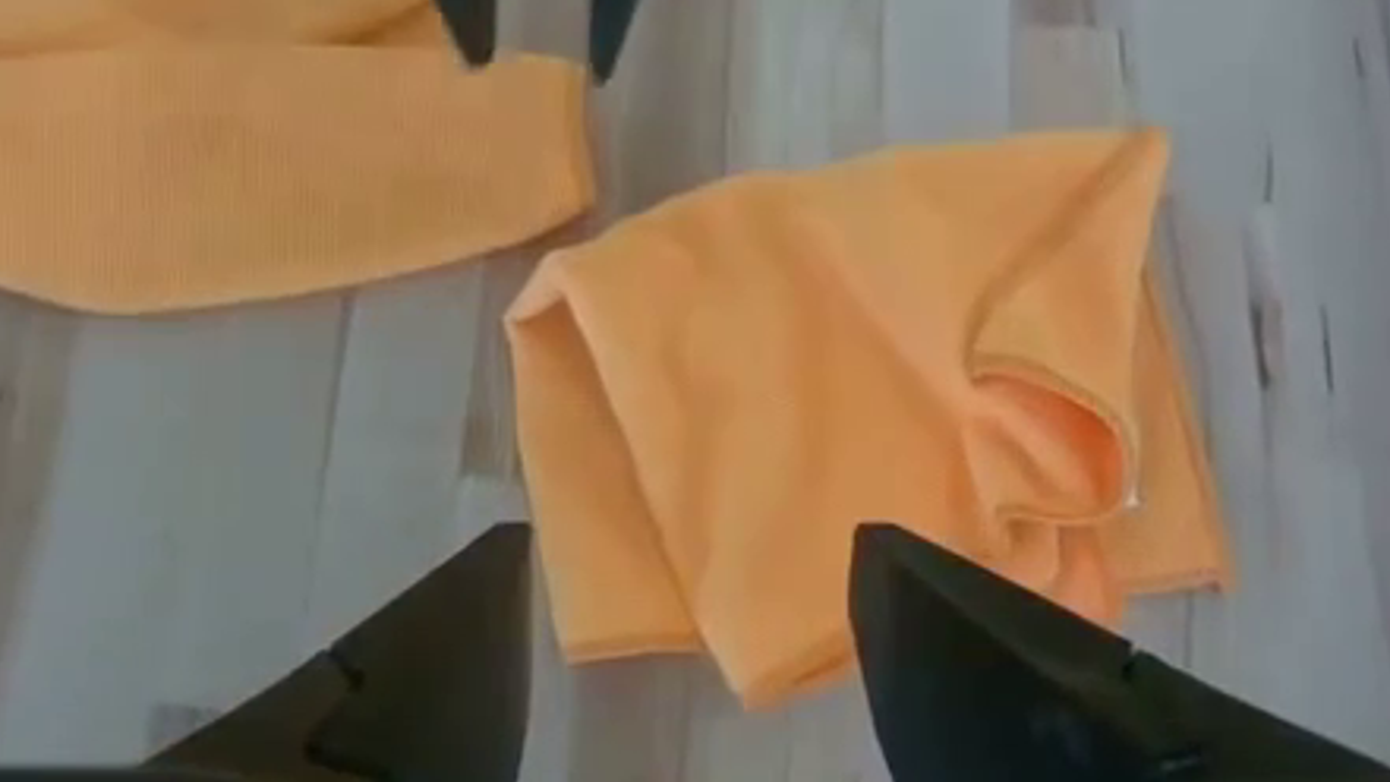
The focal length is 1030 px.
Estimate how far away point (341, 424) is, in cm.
33.9
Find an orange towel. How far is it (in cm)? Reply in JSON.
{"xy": [849, 345], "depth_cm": 32.3}
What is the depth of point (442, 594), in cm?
8.6
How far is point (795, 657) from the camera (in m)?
0.300
